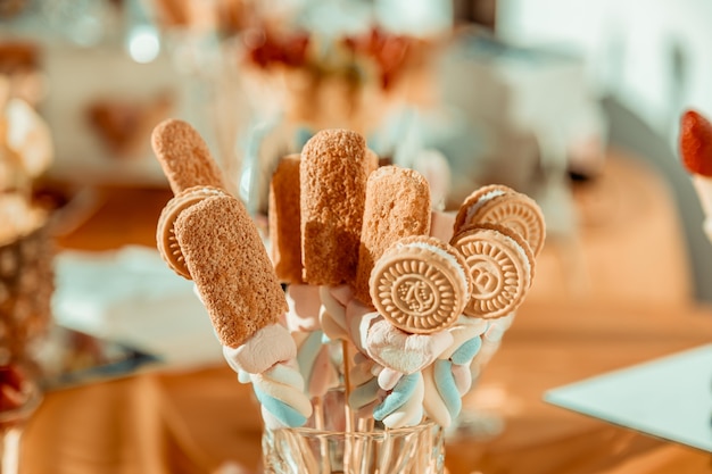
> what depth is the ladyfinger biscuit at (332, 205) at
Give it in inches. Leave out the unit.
27.4
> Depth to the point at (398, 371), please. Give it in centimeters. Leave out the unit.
66.0
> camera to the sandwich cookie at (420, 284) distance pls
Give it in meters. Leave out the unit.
0.633
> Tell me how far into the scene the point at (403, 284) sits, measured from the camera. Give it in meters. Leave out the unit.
0.637
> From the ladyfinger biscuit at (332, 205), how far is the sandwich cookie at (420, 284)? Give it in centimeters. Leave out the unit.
8.1
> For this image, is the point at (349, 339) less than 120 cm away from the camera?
Yes.
